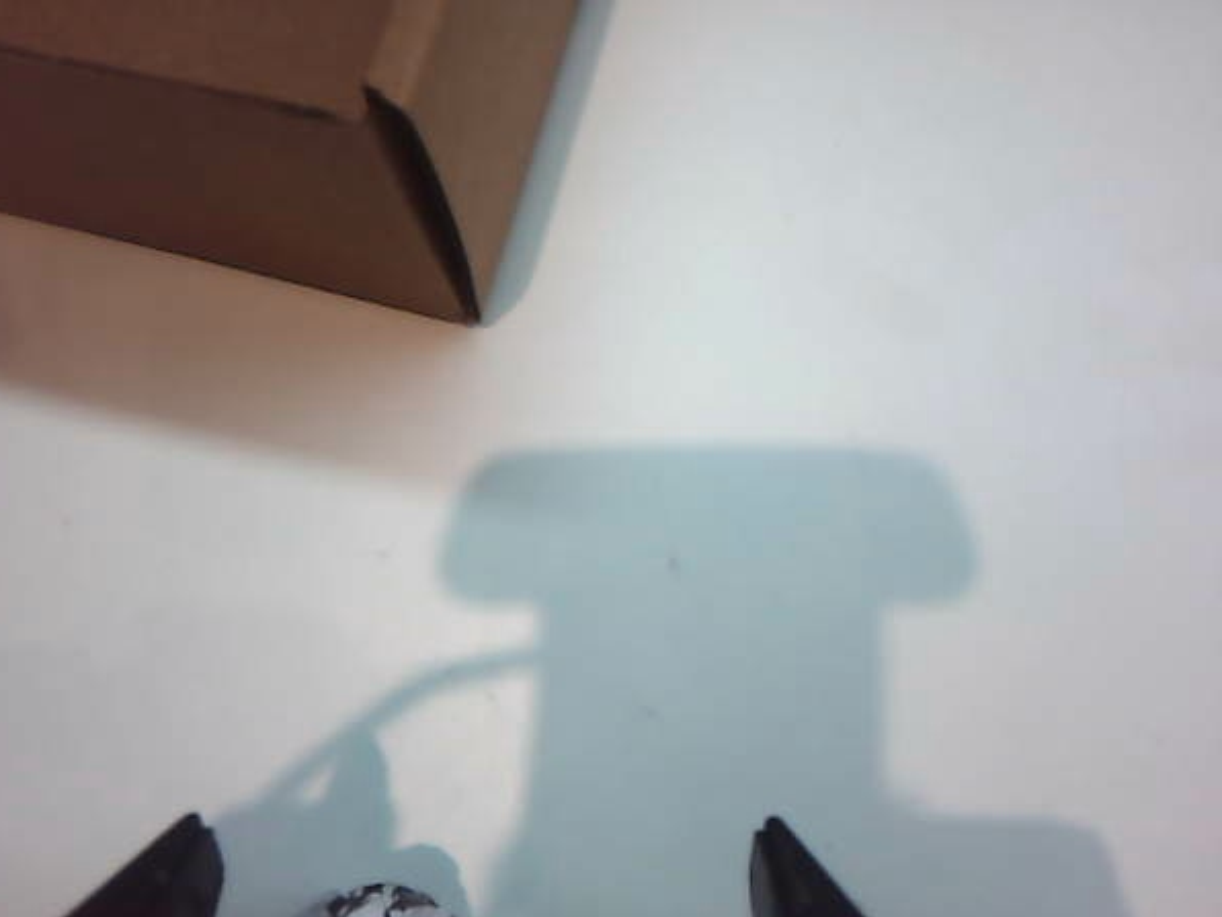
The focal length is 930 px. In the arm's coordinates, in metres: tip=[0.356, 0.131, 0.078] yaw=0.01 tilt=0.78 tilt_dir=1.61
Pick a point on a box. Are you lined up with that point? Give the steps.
Box: at (335, 144)
Spot straight below the gripper: (531, 805)
Gap right in the image ≈ -0.019 m
Gap up in the image ≈ 0.076 m
Image right, in the arm's axes = (cos(yaw), sin(yaw)) = (cos(0.01), sin(0.01)) = (1.000, 0.010)
Image up, in the arm's axes = (-sin(yaw), cos(yaw)) = (-0.010, 1.000)
Move = gap right × image right + gap up × image up = -0.019 × (1.000, 0.010) + 0.076 × (-0.010, 1.000) = (-0.020, 0.076) m
New position = tip + move = (0.356, 0.131) + (-0.020, 0.076) = (0.336, 0.207) m
Distance to move = √((-0.020)² + 0.076²) = 0.079 m
Lined up (within 0.02 m)? 0.079 ≥ 0.02, so no
